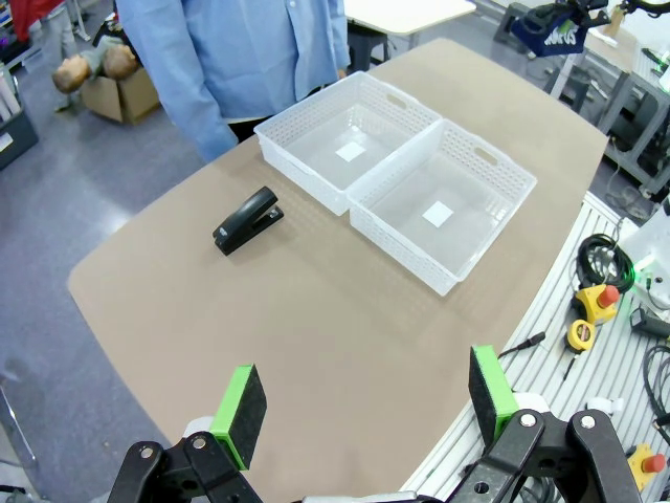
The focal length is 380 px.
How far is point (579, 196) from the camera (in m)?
0.709
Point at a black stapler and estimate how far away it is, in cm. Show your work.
Location: (257, 214)
Endpoints: (216, 245), (277, 198)
Apparent size = √((277 − 216)² + (245 − 198)²) = 77 px
True size ≈ 11.7 cm
Distance = focal length × true size ÷ apparent size = 380 × 11.7 ÷ 77 = 57.7 cm
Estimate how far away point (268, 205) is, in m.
0.573
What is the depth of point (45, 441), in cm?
111.0
